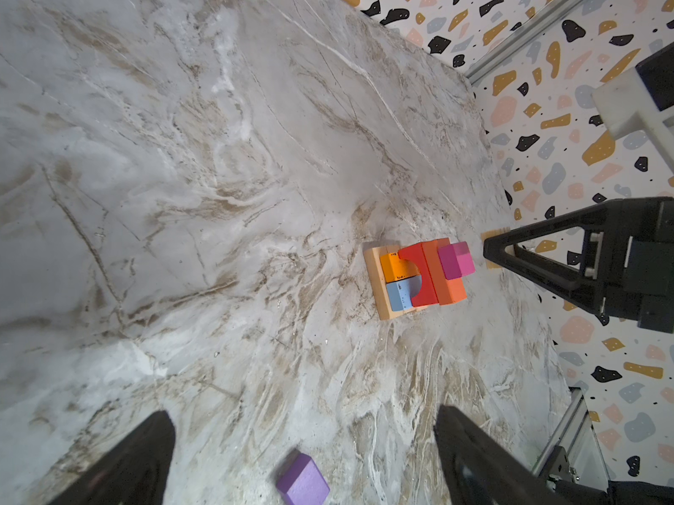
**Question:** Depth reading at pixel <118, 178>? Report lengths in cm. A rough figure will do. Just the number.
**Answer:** 19

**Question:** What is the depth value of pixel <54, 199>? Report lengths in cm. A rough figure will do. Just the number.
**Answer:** 16

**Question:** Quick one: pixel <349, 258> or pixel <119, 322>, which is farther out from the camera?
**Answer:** pixel <349, 258>

